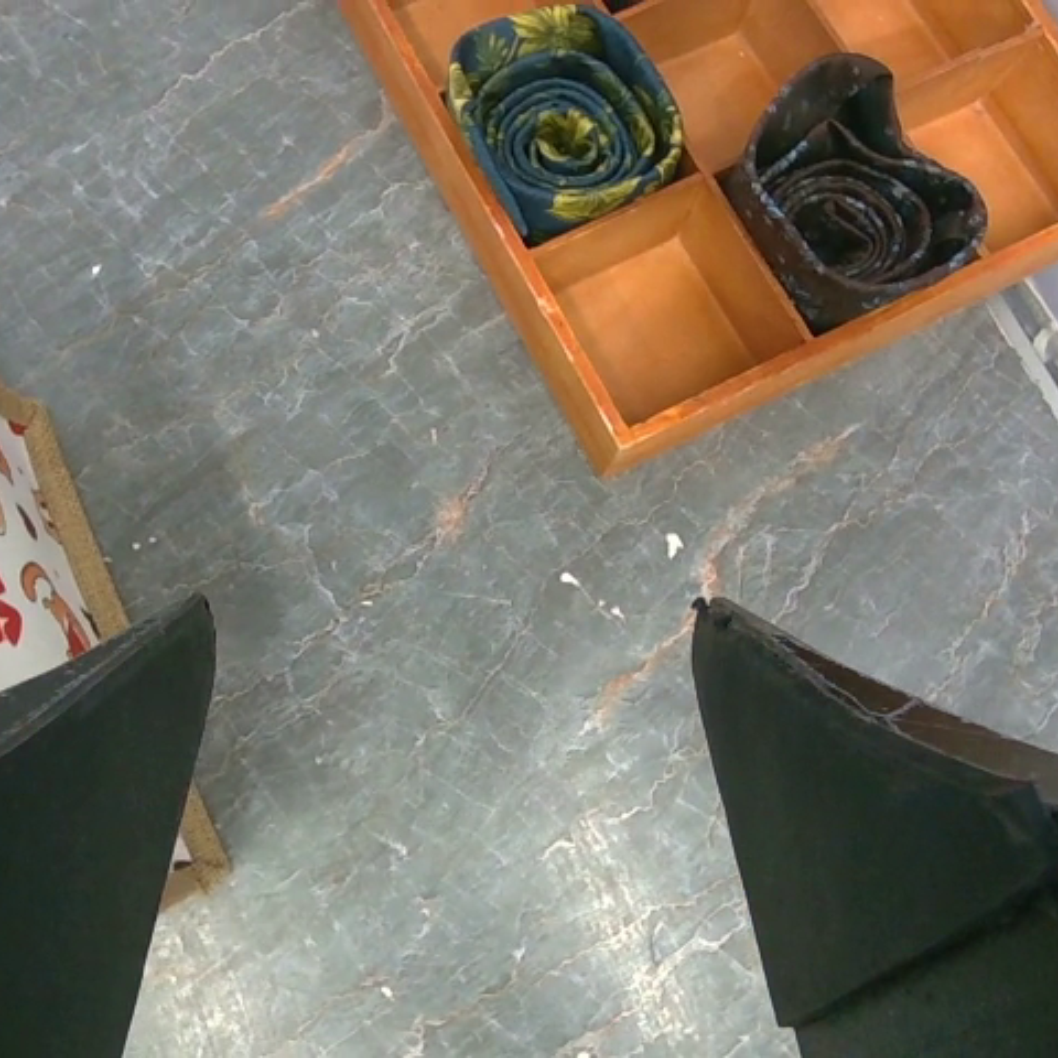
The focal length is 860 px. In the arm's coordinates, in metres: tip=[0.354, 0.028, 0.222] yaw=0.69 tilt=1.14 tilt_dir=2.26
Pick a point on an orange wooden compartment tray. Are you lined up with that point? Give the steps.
Orange wooden compartment tray: at (660, 329)
Where the gripper would land if it went straight down: (461, 699)
Error right in the picture ≈ 0.090 m
Error up in the picture ≈ 0.161 m
Picture right, in the arm's axes = (cos(yaw), sin(yaw)) = (cos(0.69), sin(0.69)) = (0.771, 0.637)
Picture up, in the arm's axes = (-sin(yaw), cos(yaw)) = (-0.637, 0.771)
Move = error right × picture right + error up × picture up = 0.090 × (0.771, 0.637) + 0.161 × (-0.637, 0.771) = (-0.033, 0.181) m
New position = tip + move = (0.354, 0.028) + (-0.033, 0.181) = (0.321, 0.209) m
Distance to move = √((-0.033)² + 0.181²) = 0.184 m
Lined up (within 0.02 m)? 0.184 ≥ 0.02, so no
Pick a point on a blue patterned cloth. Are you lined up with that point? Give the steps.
Blue patterned cloth: at (565, 111)
Where the gripper would land if it went straight down: (461, 699)
Error right in the picture ≈ 0.046 m
Error up in the picture ≈ 0.243 m
Picture right, in the arm's axes = (cos(yaw), sin(yaw)) = (cos(0.69), sin(0.69)) = (0.771, 0.637)
Picture up, in the arm's axes = (-sin(yaw), cos(yaw)) = (-0.637, 0.771)
Move = error right × picture right + error up × picture up = 0.046 × (0.771, 0.637) + 0.243 × (-0.637, 0.771) = (-0.119, 0.217) m
New position = tip + move = (0.354, 0.028) + (-0.119, 0.217) = (0.235, 0.245) m
Distance to move = √((-0.119)² + 0.217²) = 0.247 m
Lined up (within 0.02 m)? 0.247 ≥ 0.02, so no
